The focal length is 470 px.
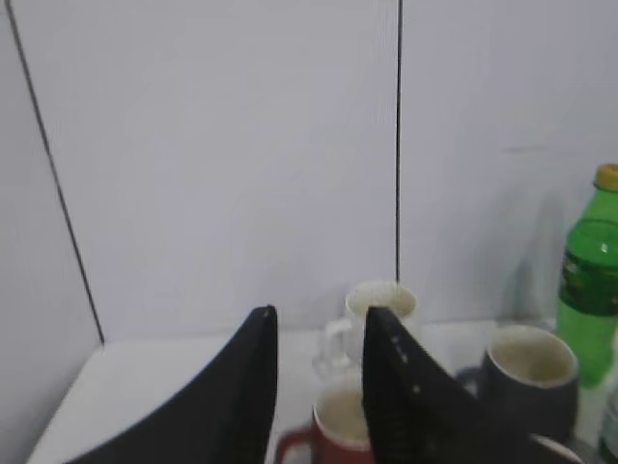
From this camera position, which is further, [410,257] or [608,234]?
[410,257]

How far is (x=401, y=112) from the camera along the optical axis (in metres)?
0.514

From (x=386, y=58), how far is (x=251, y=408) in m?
0.463

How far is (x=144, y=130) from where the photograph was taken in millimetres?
520

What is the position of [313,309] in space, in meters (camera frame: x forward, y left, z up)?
(0.615, -0.006, -0.121)

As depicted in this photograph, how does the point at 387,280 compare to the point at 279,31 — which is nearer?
the point at 279,31

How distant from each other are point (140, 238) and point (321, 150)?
241 millimetres

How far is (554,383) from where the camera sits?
40.9 cm

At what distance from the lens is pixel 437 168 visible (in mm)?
540

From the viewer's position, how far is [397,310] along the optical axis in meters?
0.550

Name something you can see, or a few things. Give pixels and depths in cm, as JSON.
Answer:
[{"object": "red cup", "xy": [332, 441], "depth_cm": 37.4}]

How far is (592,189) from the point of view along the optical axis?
0.551m

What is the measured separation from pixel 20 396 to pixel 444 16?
586mm

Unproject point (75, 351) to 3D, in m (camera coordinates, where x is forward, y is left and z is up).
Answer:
(0.579, 0.282, -0.163)

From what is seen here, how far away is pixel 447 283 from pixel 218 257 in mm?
288

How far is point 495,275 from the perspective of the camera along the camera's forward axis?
0.596 meters

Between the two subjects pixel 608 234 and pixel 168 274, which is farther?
pixel 168 274

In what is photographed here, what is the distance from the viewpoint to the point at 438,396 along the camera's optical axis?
0.078 m
